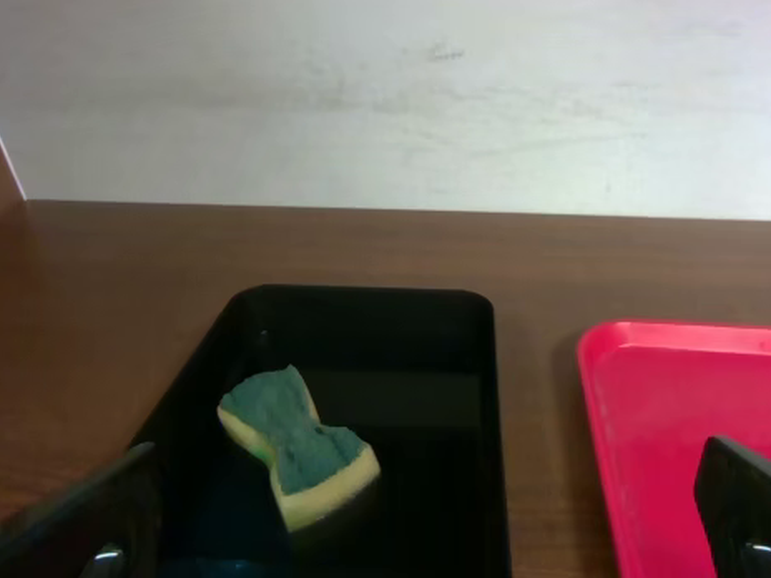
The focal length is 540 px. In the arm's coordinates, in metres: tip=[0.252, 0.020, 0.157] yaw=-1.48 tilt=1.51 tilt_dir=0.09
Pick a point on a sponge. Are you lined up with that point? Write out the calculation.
Sponge: pixel (319, 460)
Going straight down, the gripper lands: below the picture
Gap right in the picture ≈ -0.056 m
Gap up in the picture ≈ 0.125 m
Picture right, in the arm's axes = (cos(yaw), sin(yaw)) = (cos(-1.48), sin(-1.48)) = (0.091, -0.996)
Picture up, in the arm's axes = (-sin(yaw), cos(yaw)) = (0.996, 0.091)
Move = gap right × picture right + gap up × picture up = -0.056 × (0.091, -0.996) + 0.125 × (0.996, 0.091) = (0.119, 0.067) m
New position = tip + move = (0.252, 0.020) + (0.119, 0.067) = (0.371, 0.087) m
Distance to move = √(0.119² + 0.067²) = 0.137 m
Lined up (within 0.02 m)? 0.137 ≥ 0.02, so no
